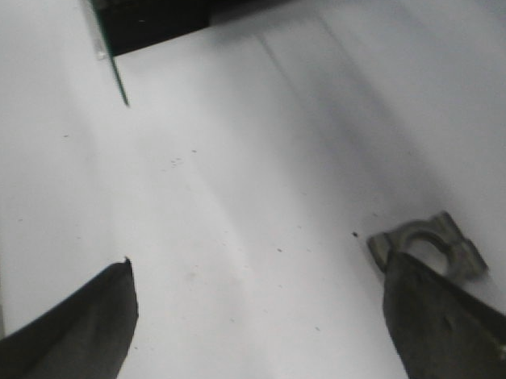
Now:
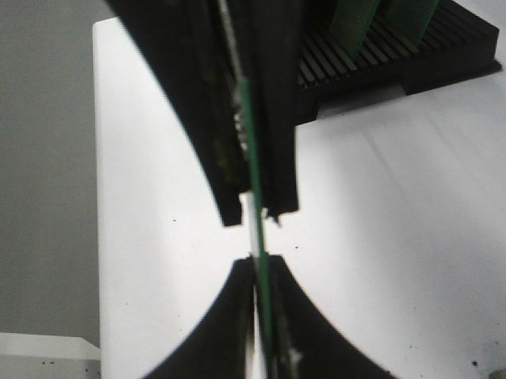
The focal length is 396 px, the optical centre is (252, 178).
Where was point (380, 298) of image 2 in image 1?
[272, 189]
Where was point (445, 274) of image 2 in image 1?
[330, 161]
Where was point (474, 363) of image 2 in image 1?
[355, 234]
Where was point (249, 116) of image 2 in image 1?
moved
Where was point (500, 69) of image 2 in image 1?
out of view
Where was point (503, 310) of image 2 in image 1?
[381, 186]
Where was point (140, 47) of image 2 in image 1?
moved
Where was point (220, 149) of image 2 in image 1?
moved
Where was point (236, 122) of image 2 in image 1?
moved
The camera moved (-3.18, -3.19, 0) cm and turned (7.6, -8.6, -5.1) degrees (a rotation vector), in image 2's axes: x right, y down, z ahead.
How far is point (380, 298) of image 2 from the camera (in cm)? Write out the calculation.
Match in image 1: (272, 189)
Lens distortion: small
Without the rotation = (272, 189) rotated by (-7.6, 8.6, 5.1) degrees = (330, 247)
Parallax in y = 247 - 298 = -51 px
Pixels from centre = 247 - 178 = 69 px
Depth = (focal length × move down - pixels from centre × move ahead) / parallax = (396 × (-3.19) - 69 × 0) / (-51) = (-1263.24 - 0) / (-51) = -1263.24 / (-51) = 24.8 cm
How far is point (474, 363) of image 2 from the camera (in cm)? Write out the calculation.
Match in image 1: (355, 234)
Lens distortion: small
Without the rotation = (355, 234) rotated by (-7.6, 8.6, 5.1) degrees = (417, 306)
Parallax in x = 417 - 474 = -57 px
Pixels from centre = 417 - 252 = 165 px
Depth = (focal length × move right - pixels from centre × move ahead) / parallax = (396 × (-3.18) - 165 × 0) / (-57) = (-1259.28 - 0) / (-57) = -1259.28 / (-57) = 22.1 cm
